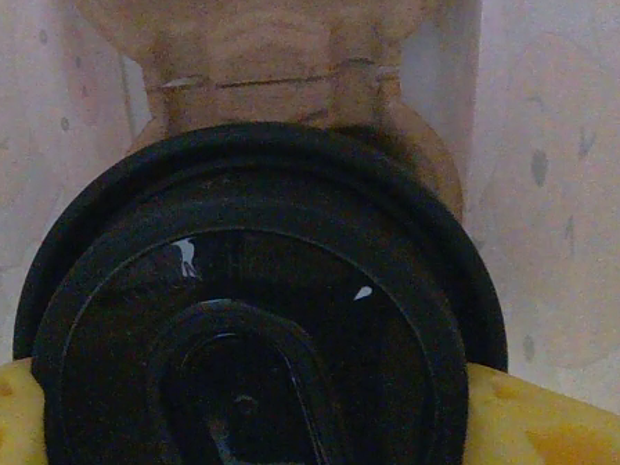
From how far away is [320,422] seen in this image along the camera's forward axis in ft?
0.266

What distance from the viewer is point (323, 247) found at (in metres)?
0.077

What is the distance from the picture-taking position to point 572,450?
0.072 meters

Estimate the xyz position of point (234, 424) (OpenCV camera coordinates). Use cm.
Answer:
(-1.2, 2.9, 8.3)

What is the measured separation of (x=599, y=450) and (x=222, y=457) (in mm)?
51

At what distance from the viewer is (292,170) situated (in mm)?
89

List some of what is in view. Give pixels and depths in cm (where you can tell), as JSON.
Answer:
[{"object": "takeout coffee", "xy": [258, 323], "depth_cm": 7.9}, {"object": "brown cardboard insert", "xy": [271, 18]}]

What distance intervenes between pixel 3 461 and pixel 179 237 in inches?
1.38

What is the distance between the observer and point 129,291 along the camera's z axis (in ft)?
0.259

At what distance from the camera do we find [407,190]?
92 millimetres

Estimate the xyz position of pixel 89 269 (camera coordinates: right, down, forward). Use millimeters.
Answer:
(-32, 5, 78)

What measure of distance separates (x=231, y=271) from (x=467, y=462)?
3.8 cm

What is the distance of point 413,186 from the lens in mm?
92

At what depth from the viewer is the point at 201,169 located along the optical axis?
89mm

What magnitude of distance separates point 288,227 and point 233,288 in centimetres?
1.2
